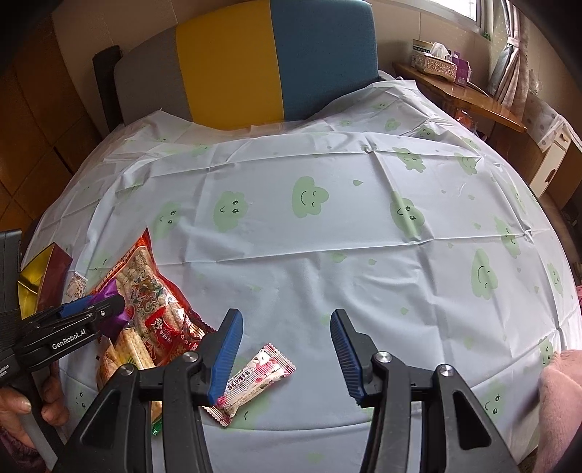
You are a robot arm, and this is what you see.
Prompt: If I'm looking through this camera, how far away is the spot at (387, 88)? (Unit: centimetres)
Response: Its depth is about 53.2 centimetres.

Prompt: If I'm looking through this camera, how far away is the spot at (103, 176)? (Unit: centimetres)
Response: Its depth is about 40.4 centimetres.

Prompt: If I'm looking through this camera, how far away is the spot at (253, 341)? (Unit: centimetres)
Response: Its depth is about 18.6 centimetres.

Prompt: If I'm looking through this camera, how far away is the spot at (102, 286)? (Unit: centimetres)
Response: Its depth is about 21.9 centimetres.

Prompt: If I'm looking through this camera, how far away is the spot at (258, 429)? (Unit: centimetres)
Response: Its depth is about 14.3 centimetres.

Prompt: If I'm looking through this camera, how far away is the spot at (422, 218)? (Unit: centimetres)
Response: Its depth is about 23.4 centimetres.

